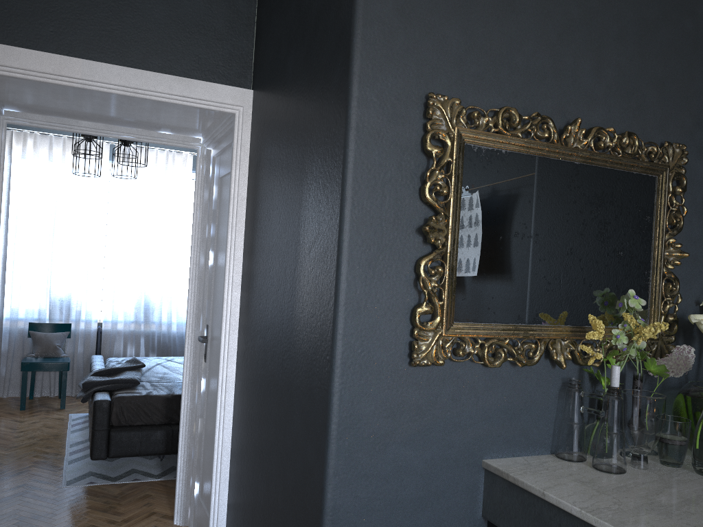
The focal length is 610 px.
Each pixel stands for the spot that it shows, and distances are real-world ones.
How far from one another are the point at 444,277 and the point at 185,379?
2243 mm

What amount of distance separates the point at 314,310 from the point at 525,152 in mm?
793

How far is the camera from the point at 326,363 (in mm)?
1679

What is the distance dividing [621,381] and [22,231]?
6.12m

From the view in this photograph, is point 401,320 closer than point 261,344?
Yes

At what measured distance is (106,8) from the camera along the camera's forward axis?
2434 millimetres

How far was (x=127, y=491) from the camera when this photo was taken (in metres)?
3.96

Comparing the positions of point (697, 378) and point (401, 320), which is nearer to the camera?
point (401, 320)

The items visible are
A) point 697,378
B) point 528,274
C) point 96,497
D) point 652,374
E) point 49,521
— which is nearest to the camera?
point 528,274

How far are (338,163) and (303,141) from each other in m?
0.34

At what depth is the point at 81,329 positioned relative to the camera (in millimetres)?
6615

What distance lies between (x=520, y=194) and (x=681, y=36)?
0.92 m

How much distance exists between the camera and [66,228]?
6522 millimetres

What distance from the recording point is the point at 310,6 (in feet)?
6.52

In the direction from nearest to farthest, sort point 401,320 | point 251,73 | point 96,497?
point 401,320 < point 251,73 < point 96,497

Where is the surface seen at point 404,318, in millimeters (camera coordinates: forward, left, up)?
(1717, -148, -127)

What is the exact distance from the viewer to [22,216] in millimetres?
6314

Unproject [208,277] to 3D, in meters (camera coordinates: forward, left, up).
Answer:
(3.46, 0.81, -0.02)

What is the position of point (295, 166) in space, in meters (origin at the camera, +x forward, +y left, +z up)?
(2.03, 0.19, 0.36)

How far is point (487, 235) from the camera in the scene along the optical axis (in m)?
1.80

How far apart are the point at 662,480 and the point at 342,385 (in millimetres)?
964

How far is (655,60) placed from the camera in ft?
6.84

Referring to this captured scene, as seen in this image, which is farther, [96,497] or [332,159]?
[96,497]
